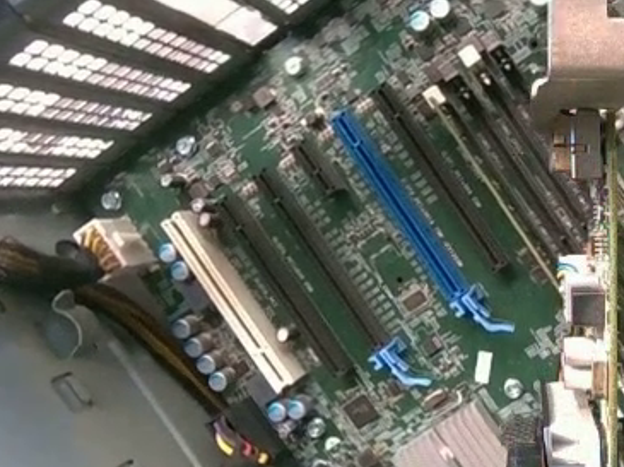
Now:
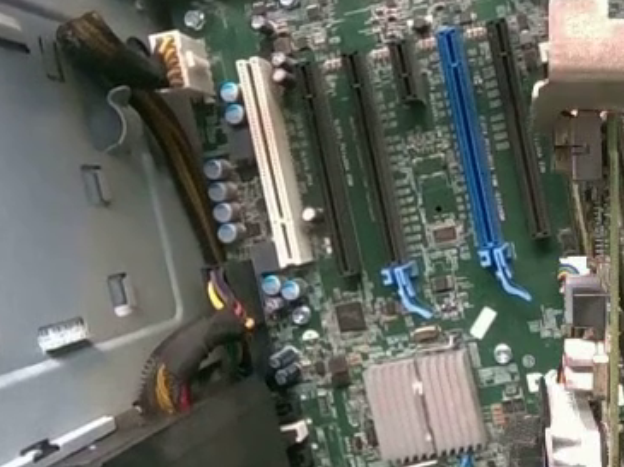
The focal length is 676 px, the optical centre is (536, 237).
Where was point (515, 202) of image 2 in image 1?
[465, 245]
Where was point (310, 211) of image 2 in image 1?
[283, 330]
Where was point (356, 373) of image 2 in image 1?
[387, 461]
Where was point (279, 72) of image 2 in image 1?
[204, 217]
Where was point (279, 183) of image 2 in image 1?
[244, 317]
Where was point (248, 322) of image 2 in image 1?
[261, 457]
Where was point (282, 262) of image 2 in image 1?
[277, 387]
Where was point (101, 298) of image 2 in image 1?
out of view
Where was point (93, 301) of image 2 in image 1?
out of view
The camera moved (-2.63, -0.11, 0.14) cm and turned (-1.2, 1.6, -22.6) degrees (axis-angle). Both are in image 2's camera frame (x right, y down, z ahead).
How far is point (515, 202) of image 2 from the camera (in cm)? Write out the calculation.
Match in image 1: (465, 245)
Lens distortion: small
Corrected for the turn = (465, 245) rotated by (1.2, -1.6, 22.6) degrees = (451, 200)
Shift in x = 451 - 515 = -64 px
Pixels from centre = 451 - 536 = -85 px
Depth = (focal length × move right - pixels from centre × move ahead) / shift = (676 × (-2.63) - (-85) × 0.14) / (-64) = (-1777.88 - (-11.9)) / (-64) = -1765.98 / (-64) = 27.6 cm
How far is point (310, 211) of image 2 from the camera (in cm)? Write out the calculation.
Match in image 1: (283, 330)
Lens distortion: small
Corrected for the turn = (283, 330) rotated by (1.2, -1.6, 22.6) degrees = (248, 208)
Shift in x = 248 - 310 = -62 px
Pixels from centre = 248 - 536 = -288 px
Depth = (focal length × move right - pixels from centre × move ahead) / shift = (676 × (-2.63) - (-288) × 0.14) / (-62) = (-1777.88 - (-40.32)) / (-62) = -1737.56 / (-62) = 28.0 cm
